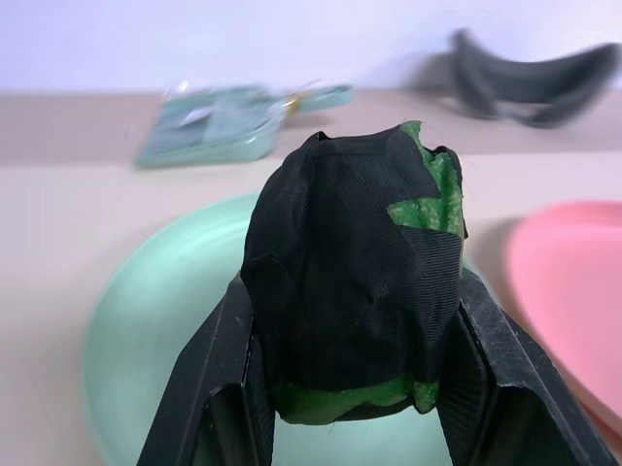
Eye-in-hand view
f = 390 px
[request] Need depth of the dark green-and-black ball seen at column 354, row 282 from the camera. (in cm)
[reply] 6.2 centimeters.
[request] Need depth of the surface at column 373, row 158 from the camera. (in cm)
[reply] 6.8 centimeters.
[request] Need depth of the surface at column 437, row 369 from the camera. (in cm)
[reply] 6.8 centimeters.
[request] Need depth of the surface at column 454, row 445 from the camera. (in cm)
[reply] 7.1 centimeters.
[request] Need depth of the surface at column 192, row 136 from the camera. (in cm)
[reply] 35.2 centimeters.
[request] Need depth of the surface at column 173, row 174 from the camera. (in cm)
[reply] 30.9 centimeters.
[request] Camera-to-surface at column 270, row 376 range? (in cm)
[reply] 7.1 centimeters.
